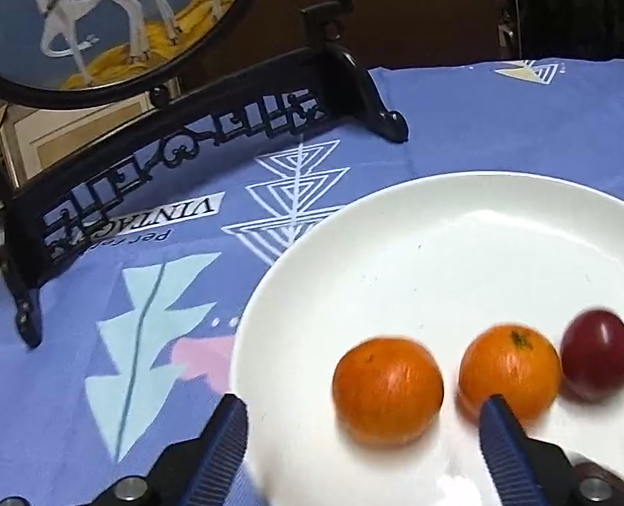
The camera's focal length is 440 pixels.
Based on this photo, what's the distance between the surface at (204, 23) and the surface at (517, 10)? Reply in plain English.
My estimate is 0.870 metres.
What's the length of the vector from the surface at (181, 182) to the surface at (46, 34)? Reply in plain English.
0.196 metres
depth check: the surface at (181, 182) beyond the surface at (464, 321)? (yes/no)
Yes.
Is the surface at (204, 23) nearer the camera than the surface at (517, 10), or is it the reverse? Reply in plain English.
It's the surface at (204, 23).
